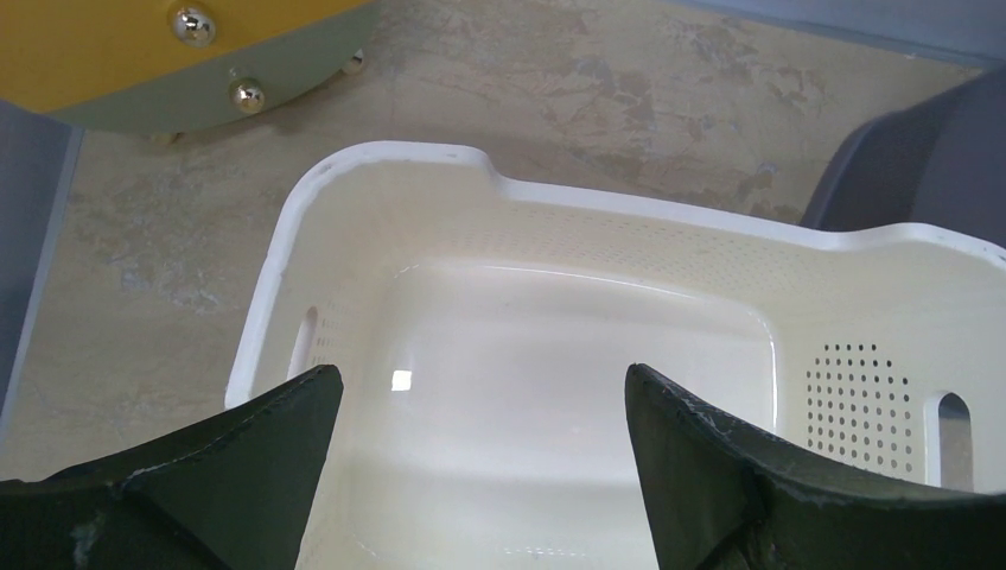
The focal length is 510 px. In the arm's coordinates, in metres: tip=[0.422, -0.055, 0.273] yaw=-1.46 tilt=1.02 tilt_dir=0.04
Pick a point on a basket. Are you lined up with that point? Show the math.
Basket: at (483, 290)
Going straight down, the gripper lands at: (459, 376)
Offset right in the image ≈ 0.018 m
Offset up in the image ≈ 0.067 m
Image right, in the arm's axes = (cos(yaw), sin(yaw)) = (cos(-1.46), sin(-1.46)) = (0.111, -0.994)
Image up, in the arm's axes = (-sin(yaw), cos(yaw)) = (0.994, 0.111)
Move = offset right * image right + offset up * image up = 0.018 * (0.111, -0.994) + 0.067 * (0.994, 0.111) = (0.069, -0.010) m
Target = tip + move = (0.422, -0.055) + (0.069, -0.010) = (0.491, -0.065) m
Distance to move = sqrt(0.069^2 + (-0.010)^2) = 0.070 m
Lined up (within 0.02 m)? 0.070 >= 0.02, so no
